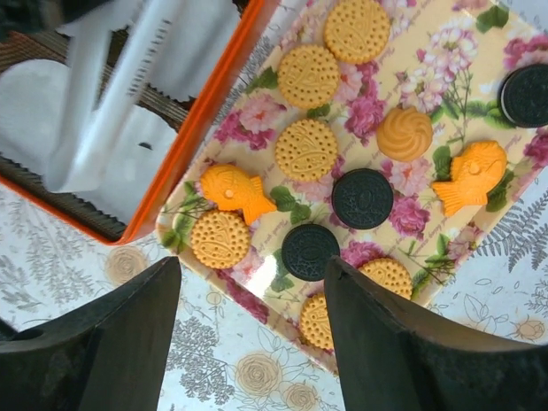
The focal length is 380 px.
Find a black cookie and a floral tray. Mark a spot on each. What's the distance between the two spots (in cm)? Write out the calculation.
Black cookie: at (310, 248), depth ≈ 30.0 cm
Floral tray: at (460, 42), depth ≈ 28.9 cm
Difference in the image plane ≈ 19.5 cm
Depth difference = 30.0 - 28.9 = 1.1 cm
Total distance = √(difference in the image plane² + depth difference²) = √(19.5² + 1.1²) = 19.5 cm
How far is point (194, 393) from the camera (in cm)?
34.0
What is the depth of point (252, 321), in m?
0.329
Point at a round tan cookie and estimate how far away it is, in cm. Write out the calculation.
Position in the image: (357, 24)
Opposite edges: (324, 31), (389, 31)
Apparent span = 389 - 324 = 65 px
True span ≈ 4.8 cm
Depth = focal length × true span / apparent span = 380 × 4.8 / 65 = 28.1 cm
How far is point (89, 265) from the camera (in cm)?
33.7
